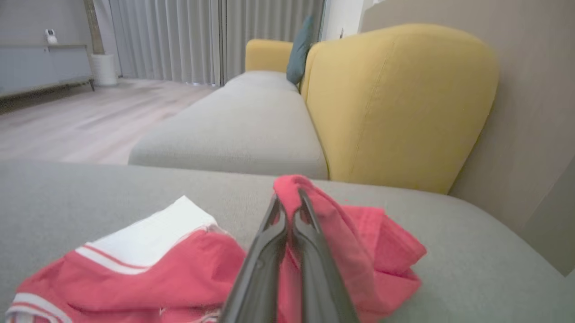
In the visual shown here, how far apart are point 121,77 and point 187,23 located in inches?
54.16

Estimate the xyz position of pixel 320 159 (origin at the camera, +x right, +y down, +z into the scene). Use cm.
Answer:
(9.7, -5.8, 64.8)

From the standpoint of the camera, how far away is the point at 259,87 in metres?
1.364

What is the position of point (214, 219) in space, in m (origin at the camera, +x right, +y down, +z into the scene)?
(-0.097, 0.053, 0.294)

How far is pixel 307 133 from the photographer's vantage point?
0.776 meters

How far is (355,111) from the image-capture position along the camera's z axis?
51.2cm

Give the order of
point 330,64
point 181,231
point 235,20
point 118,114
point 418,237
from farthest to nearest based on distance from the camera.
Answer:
1. point 235,20
2. point 118,114
3. point 330,64
4. point 418,237
5. point 181,231

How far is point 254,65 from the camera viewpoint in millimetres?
2627

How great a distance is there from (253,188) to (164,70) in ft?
12.738

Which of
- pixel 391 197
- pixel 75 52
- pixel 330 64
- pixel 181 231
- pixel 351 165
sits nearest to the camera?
pixel 181 231

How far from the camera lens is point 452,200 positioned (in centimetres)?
45.5

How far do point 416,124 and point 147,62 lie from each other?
4.055m

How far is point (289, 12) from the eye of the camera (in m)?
3.055

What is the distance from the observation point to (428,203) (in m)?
0.412

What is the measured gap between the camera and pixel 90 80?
7.983 feet

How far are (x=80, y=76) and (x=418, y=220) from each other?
329.8 cm

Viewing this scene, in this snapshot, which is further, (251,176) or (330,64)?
(330,64)

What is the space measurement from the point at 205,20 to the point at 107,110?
2.043 metres

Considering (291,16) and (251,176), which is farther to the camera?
(291,16)

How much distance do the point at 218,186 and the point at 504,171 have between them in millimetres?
594

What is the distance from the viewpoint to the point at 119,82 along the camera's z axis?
3.010 m

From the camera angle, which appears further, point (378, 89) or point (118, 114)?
point (118, 114)

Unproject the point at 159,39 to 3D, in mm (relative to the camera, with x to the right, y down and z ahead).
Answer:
(-1875, -2048, 3152)
